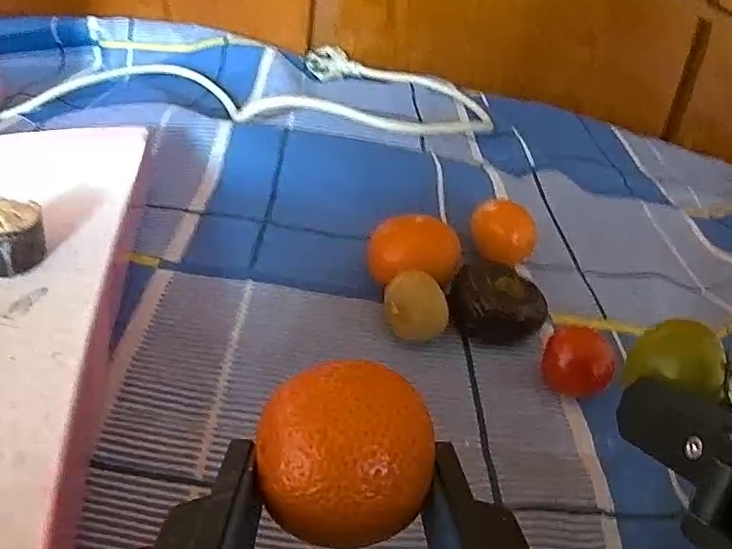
Q1. To pass between the orange located at (x=345, y=432) and the red tomato located at (x=579, y=362) without going around either, which side of the orange located at (x=345, y=432) should the fingers skim past, right or left?
A1. Right.

Q2. A robot ignoring depth compares the image sizes of the orange located at (x=345, y=432) and the red tomato located at (x=579, y=362). Would it underestimate or overestimate the true size of the orange located at (x=345, y=432) relative to the red tomato located at (x=579, y=362)?
A2. Overestimate.

Q3. If a depth image from this camera shows near things brighter, would the orange located at (x=345, y=432) appear brighter than the red tomato located at (x=579, y=362)?
A3. Yes.

Q4. Scanning the photo from left to right, which object comes up first: the orange located at (x=345, y=432) or the red tomato located at (x=579, y=362)?
A4. The orange.

